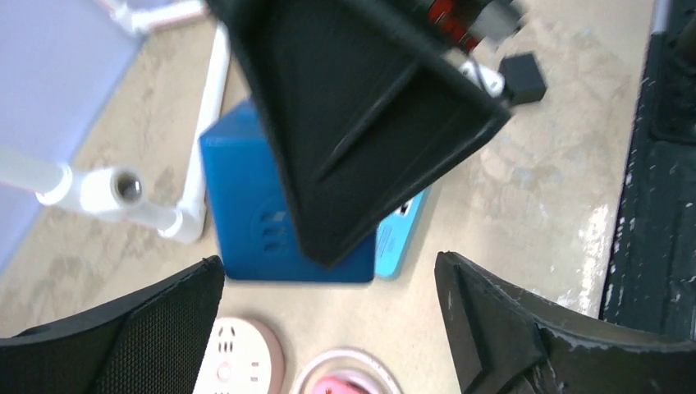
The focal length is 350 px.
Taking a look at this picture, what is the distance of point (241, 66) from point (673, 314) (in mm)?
378

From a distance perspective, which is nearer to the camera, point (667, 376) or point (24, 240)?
point (667, 376)

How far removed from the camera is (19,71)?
1.582 ft

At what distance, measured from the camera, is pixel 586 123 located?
0.363 meters

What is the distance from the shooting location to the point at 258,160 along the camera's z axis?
0.359ft

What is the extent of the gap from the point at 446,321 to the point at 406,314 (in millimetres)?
219

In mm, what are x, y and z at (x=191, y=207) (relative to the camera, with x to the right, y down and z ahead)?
(-189, 8, 409)

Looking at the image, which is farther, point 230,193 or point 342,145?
point 230,193

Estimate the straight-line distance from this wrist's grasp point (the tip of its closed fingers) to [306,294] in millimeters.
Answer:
241

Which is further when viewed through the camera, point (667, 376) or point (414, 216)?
point (414, 216)

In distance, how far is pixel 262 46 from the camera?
84 millimetres

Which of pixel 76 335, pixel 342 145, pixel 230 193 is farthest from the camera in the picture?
pixel 230 193

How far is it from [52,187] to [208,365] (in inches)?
8.17

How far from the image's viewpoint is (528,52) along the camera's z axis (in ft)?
1.334

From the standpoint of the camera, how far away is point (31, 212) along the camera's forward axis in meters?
0.521

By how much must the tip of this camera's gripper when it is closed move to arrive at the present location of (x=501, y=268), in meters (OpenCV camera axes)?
(0.150, 0.041, 0.188)

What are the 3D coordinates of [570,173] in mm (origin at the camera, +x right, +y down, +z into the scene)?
(218, -27, 350)

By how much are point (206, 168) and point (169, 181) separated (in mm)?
413

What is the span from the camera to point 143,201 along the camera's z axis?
309mm

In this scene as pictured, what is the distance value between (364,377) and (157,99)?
487mm

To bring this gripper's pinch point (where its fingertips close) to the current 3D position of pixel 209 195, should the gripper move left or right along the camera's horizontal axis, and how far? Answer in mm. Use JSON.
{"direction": "left", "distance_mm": 39}

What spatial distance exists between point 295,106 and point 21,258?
61.1 cm

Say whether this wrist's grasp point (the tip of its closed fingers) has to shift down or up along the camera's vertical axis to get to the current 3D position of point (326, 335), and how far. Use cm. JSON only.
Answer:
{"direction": "down", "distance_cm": 11.2}

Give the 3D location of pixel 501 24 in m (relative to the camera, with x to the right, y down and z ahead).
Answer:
(0.035, -0.042, 0.083)

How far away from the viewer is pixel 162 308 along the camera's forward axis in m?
0.096

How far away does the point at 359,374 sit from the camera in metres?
0.327

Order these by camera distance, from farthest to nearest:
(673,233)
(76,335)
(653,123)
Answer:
(653,123)
(673,233)
(76,335)
